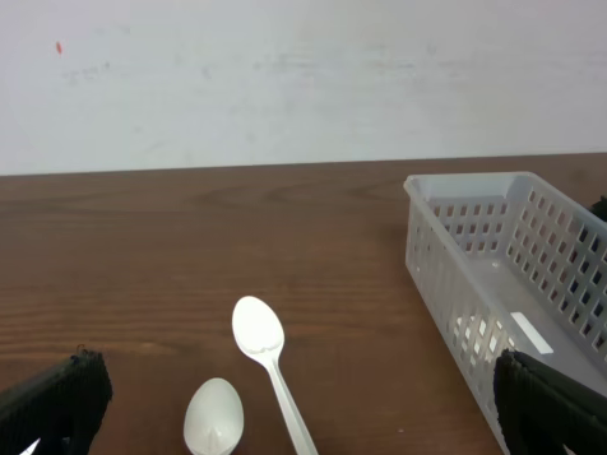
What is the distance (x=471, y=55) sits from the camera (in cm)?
55.4

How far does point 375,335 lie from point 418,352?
0.114ft

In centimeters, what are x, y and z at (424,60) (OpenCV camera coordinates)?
(15.9, -22.1, 54.9)

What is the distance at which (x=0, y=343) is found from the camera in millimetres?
313

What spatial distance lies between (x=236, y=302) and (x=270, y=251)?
0.083 m

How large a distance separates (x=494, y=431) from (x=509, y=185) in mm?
217

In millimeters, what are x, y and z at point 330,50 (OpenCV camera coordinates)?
(34, -225, 525)

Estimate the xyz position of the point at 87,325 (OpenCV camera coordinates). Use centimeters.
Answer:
(-17.6, 8.0, 33.3)

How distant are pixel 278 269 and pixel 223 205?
145 millimetres

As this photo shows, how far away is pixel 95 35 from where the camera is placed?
0.482 meters

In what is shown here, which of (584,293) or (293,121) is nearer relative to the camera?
(584,293)

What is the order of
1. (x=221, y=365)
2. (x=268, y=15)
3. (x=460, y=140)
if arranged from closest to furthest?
(x=221, y=365) → (x=268, y=15) → (x=460, y=140)

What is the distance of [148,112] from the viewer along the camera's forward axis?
0.539 meters

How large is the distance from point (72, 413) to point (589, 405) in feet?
0.308

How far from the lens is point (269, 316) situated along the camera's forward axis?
0.329 m

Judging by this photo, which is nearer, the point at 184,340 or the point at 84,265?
the point at 184,340

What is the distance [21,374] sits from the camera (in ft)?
0.954

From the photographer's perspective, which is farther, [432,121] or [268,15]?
[432,121]

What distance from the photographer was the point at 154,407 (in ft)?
0.890

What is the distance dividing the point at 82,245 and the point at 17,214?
0.405 ft

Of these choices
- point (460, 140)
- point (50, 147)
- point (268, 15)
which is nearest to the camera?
point (268, 15)

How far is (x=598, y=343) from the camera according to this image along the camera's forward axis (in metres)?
0.312

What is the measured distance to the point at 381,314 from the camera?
1.158 ft
